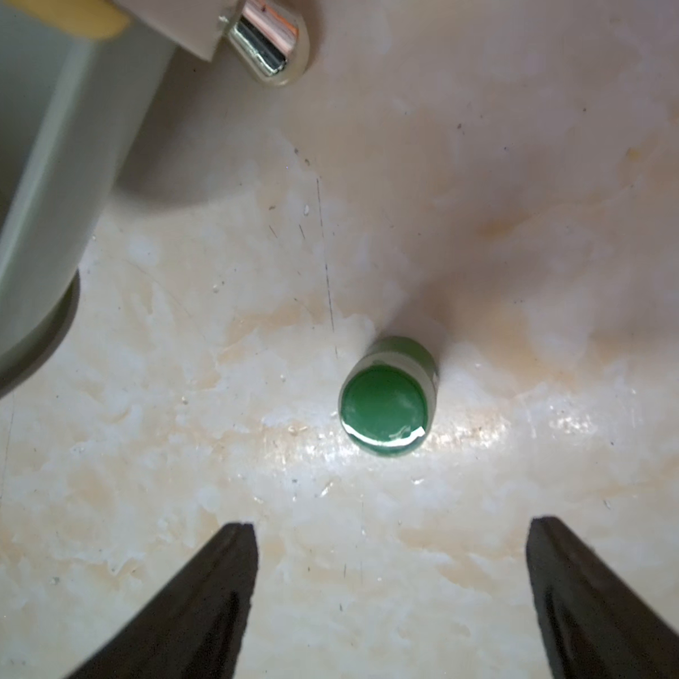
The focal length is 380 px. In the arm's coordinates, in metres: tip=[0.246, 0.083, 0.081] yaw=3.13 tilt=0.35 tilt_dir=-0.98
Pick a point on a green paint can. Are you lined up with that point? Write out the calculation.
Green paint can: pixel (389, 390)
Going straight down, the gripper lands at: (423, 430)
Gap right in the image ~ -0.007 m
Gap up in the image ~ 0.027 m
Image right, in the arm's axes = (cos(yaw), sin(yaw)) = (cos(3.13), sin(3.13)) = (-1.000, 0.012)
Image up, in the arm's axes = (-sin(yaw), cos(yaw)) = (-0.012, -1.000)
Move = gap right * image right + gap up * image up = -0.007 * (-1.000, 0.012) + 0.027 * (-0.012, -1.000) = (0.007, -0.027) m
Goal = tip + move = (0.246, 0.083) + (0.007, -0.027) = (0.253, 0.056) m
Length of the move = sqrt(0.007**2 + (-0.027)**2) = 0.028 m
Lined up (within 0.02 m)? 0.028 >= 0.02, so no
